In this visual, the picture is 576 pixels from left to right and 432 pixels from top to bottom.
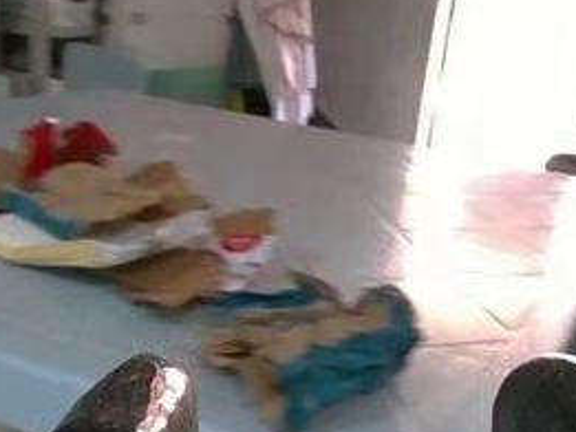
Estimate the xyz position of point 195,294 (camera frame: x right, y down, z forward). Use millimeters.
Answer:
(-53, 44, 497)

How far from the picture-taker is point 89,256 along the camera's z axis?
1.699 ft

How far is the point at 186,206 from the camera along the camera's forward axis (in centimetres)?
61.9

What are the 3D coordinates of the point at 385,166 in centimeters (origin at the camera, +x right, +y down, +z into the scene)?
(10.2, -5.1, 97.3)

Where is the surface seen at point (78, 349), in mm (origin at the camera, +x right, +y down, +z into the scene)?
(-105, 67, 439)

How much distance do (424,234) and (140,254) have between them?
29.5 cm

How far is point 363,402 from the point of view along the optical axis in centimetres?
41.4

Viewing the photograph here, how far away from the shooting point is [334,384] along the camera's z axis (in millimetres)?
386

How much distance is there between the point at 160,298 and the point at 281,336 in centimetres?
10.5

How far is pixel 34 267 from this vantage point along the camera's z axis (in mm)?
544

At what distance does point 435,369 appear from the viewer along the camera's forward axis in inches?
18.22

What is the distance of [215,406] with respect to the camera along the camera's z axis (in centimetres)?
39.3

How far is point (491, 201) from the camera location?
0.881 meters

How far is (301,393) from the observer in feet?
1.232
